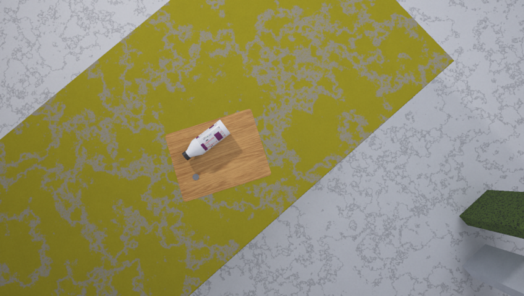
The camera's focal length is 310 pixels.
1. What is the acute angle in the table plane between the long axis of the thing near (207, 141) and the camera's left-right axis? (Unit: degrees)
37
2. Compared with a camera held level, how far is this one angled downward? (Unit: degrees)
85
